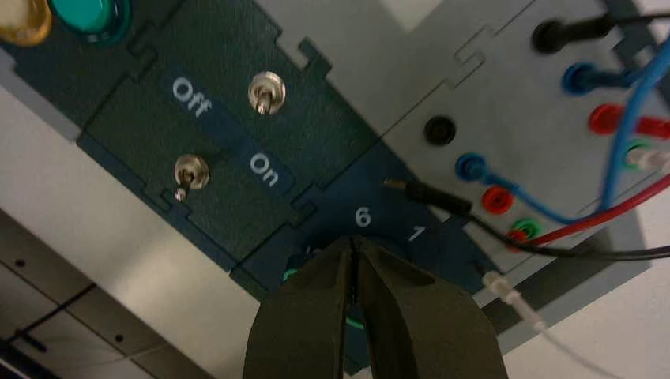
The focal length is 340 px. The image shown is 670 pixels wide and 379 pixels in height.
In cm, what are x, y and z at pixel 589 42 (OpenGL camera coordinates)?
(10.5, 6.1, -13.7)

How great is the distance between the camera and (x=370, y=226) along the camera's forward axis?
0.169 m

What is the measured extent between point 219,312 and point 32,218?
0.173 meters

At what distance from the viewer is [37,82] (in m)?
0.151

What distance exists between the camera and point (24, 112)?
9.64 inches

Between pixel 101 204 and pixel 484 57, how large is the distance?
0.946 ft

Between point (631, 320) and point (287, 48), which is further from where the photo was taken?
point (631, 320)

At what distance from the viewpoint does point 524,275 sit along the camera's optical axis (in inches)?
6.91

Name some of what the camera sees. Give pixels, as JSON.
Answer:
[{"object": "knob", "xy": [291, 275]}]

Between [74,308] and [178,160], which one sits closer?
[178,160]

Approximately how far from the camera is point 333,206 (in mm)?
166

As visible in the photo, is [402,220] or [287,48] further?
[402,220]

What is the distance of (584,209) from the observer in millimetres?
161

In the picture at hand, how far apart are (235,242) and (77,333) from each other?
0.381 m

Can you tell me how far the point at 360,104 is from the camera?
0.149 metres

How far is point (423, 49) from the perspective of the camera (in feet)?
0.461

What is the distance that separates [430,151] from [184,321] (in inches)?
10.70

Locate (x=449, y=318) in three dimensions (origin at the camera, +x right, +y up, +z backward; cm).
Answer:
(2.2, -2.4, -6.3)
